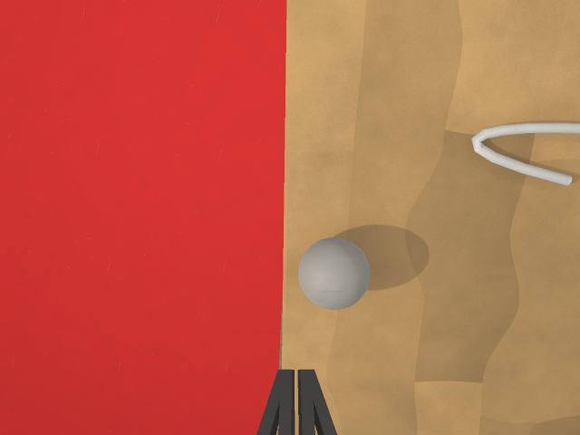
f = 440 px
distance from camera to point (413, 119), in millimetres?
That's 257 mm.
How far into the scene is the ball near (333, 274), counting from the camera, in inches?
Depth: 9.4 in.
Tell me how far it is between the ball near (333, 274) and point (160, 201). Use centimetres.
roughly 107.5 cm
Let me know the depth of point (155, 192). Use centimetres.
Maybe 123.1 cm.
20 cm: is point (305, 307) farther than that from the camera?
yes
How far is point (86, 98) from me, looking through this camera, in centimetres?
About 116.0 cm.
